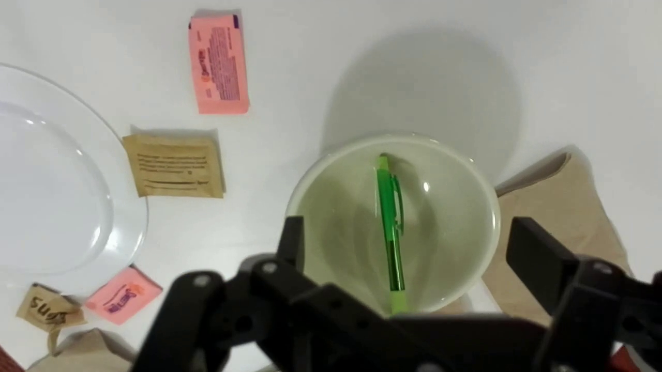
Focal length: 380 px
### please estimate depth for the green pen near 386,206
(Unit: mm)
251mm.

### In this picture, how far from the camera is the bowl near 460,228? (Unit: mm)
263mm.

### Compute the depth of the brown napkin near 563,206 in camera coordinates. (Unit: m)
0.297m.

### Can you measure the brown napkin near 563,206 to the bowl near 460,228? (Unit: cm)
9.9cm.

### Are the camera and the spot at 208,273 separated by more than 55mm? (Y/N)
Y.

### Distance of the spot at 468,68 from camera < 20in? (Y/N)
Y.

